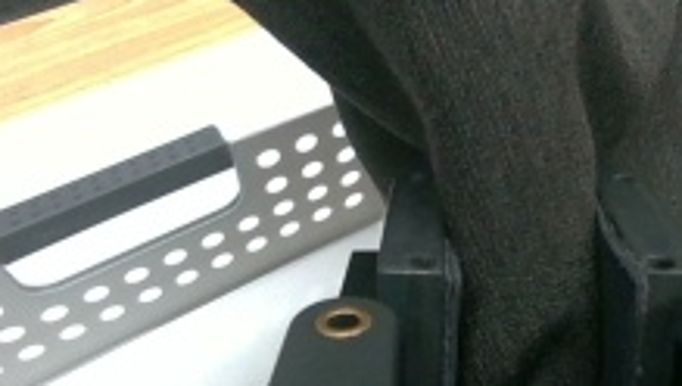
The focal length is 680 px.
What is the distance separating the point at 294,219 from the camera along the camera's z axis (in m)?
0.287

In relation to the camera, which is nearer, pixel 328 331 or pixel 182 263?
pixel 328 331

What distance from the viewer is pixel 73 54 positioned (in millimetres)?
415

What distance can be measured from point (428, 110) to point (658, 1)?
0.103m

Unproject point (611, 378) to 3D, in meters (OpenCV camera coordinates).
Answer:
(0.034, 0.023, 0.081)

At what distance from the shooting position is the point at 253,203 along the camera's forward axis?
0.885 ft

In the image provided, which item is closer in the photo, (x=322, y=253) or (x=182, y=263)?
(x=182, y=263)

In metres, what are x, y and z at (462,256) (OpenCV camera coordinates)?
(0.016, 0.008, 0.085)

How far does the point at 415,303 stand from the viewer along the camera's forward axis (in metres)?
0.078

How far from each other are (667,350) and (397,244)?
0.114 feet

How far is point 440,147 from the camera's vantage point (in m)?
0.084

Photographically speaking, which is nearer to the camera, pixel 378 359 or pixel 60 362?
pixel 378 359

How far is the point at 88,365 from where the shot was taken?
0.290m

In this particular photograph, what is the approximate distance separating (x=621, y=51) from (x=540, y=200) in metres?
0.040

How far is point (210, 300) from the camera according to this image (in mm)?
301

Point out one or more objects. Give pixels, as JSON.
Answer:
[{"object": "white basket", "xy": [32, 278]}]

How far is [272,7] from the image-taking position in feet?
0.322
